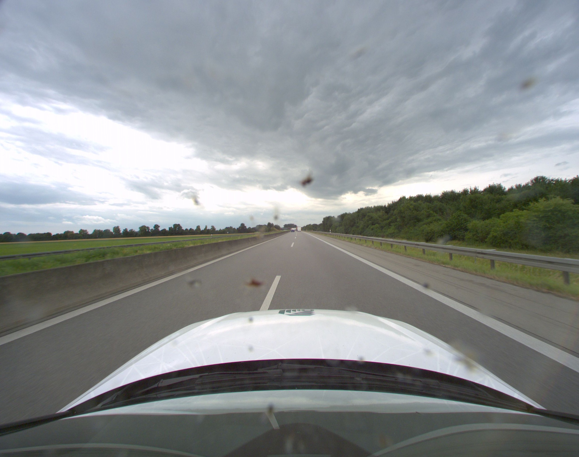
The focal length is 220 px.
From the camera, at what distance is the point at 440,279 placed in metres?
6.18

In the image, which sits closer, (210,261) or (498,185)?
(210,261)

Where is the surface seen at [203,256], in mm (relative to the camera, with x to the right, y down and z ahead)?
(-4455, 1432, 10686)

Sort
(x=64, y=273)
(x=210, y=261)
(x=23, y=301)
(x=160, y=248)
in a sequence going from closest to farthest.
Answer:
1. (x=23, y=301)
2. (x=64, y=273)
3. (x=160, y=248)
4. (x=210, y=261)

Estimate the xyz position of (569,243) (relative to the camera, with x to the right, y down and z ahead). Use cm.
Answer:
(2679, 153, 2105)

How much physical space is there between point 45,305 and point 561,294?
10382 millimetres

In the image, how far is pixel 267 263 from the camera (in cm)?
976

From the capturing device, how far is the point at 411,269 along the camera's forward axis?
766cm

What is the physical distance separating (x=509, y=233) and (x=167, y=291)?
37320 millimetres

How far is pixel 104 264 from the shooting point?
543cm

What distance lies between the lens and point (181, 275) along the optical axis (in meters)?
7.40

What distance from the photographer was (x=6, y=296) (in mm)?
3585

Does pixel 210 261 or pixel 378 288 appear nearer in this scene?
pixel 378 288

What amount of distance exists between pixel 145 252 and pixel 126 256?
3.71 feet

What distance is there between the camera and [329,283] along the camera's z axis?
5.96m

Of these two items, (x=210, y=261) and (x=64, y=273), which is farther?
(x=210, y=261)

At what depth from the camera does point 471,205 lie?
51230 mm

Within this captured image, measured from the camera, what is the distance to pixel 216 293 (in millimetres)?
5203

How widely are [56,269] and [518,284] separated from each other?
10.5 metres

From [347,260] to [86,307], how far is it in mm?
8921

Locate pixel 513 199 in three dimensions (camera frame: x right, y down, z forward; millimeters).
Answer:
(47855, -5900, 47107)

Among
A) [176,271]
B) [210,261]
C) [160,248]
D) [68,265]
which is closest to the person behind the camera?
[68,265]

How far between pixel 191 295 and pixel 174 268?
11.6 feet
